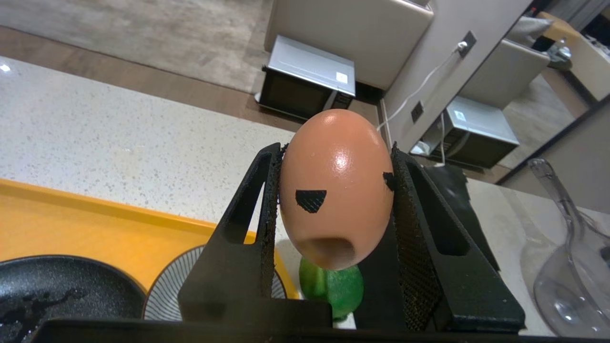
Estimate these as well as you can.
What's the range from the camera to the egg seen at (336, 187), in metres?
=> Maybe 0.092m.
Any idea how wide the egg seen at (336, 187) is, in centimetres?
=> I'd say 3.7cm.
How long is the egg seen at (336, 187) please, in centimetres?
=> 5.6cm or so.
